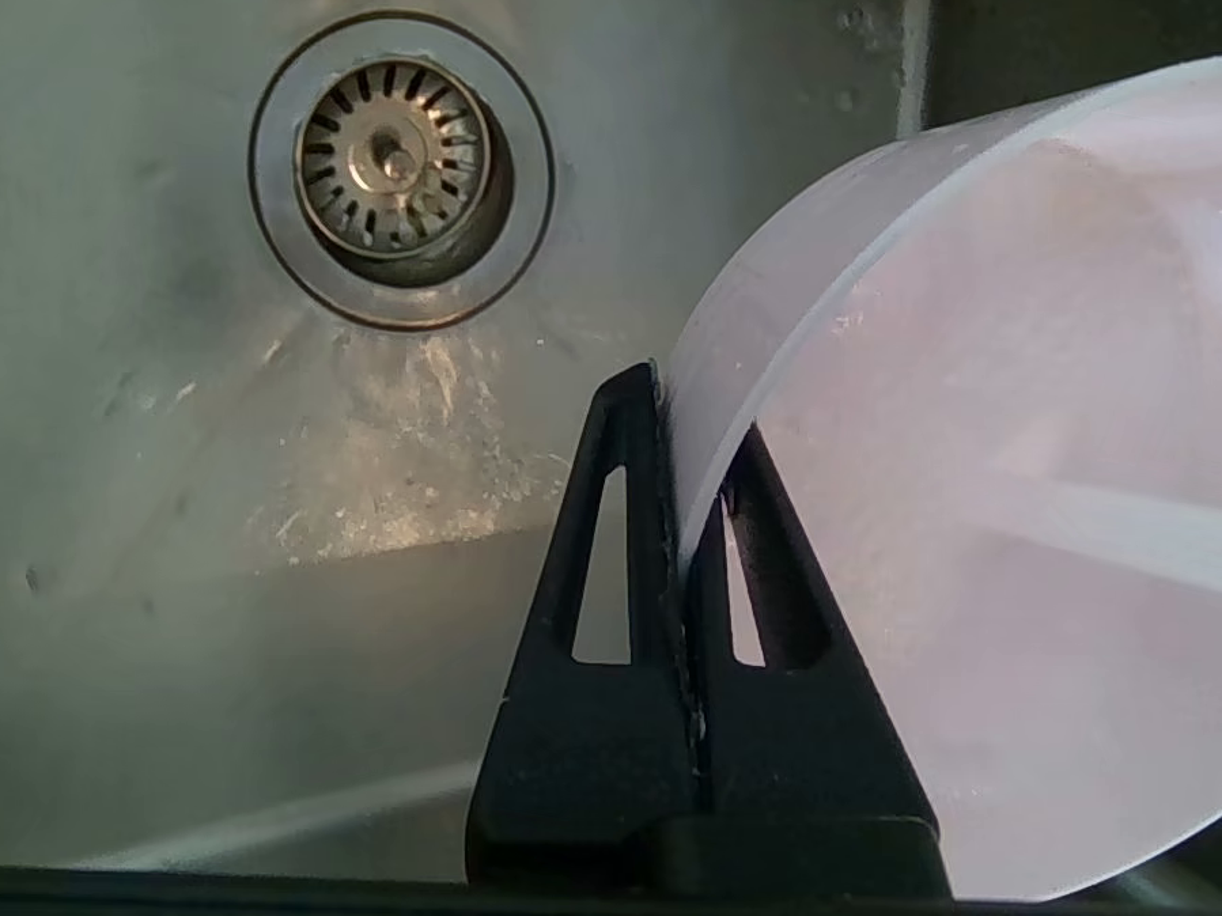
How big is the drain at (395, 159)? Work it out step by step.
Real size ≈ 11.3 cm
Endpoints: (345, 25), (456, 320)
Apparent size = √((456 - 345)² + (320 - 25)²) = 315 px
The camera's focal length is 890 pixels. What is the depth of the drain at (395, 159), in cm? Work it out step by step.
Depth = focal length · real size / apparent size = 890 · 11.3 / 315 = 31.9 cm
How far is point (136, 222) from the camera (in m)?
0.30
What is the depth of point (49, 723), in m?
0.32
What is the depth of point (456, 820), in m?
0.39
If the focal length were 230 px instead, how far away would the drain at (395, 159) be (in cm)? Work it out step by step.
Depth = focal length · real size / apparent size = 230 · 11.3 / 315 = 8.3 cm
